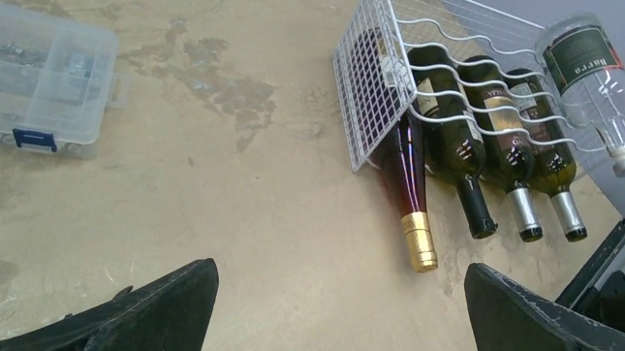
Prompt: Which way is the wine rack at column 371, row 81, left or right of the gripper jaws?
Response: The wine rack at column 371, row 81? right.

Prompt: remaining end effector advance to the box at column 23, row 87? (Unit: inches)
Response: Roughly 8.9 in.

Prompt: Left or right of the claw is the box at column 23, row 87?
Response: Easy: left.

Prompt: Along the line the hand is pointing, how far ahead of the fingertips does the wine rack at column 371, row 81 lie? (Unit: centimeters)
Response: That'd be 35.2 cm.

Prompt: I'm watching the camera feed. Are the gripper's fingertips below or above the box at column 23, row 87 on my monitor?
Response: The gripper's fingertips appear below the box at column 23, row 87 in the picture.

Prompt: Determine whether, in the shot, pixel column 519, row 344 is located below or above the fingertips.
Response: Pixel column 519, row 344 appears below the fingertips in the shot.

